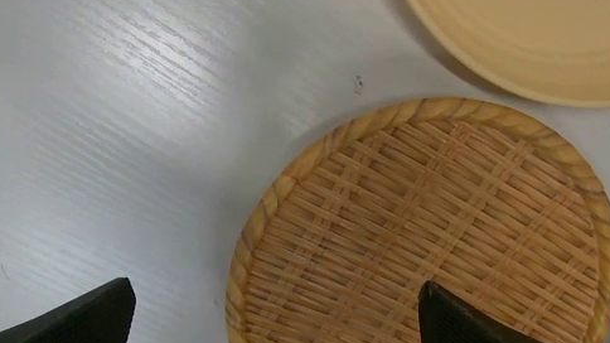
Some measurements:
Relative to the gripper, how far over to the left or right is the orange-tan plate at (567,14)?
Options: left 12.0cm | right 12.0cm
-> right 12.0cm
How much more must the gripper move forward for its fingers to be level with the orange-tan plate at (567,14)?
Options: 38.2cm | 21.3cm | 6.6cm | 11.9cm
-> 11.9cm
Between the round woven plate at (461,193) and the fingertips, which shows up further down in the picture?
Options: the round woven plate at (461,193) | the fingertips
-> the fingertips
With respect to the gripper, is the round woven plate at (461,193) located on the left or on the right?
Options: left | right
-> right
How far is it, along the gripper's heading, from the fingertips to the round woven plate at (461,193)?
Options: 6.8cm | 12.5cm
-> 6.8cm
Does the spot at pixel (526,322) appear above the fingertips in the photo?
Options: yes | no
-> no
